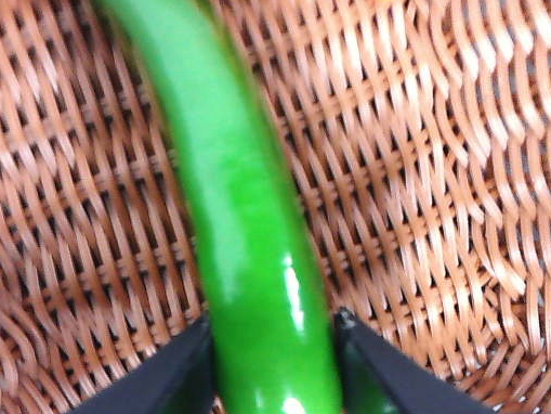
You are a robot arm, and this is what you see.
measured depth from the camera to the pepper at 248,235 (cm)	11
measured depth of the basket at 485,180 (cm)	16
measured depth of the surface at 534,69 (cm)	14
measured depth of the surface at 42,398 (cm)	15
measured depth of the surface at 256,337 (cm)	11
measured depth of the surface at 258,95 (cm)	13
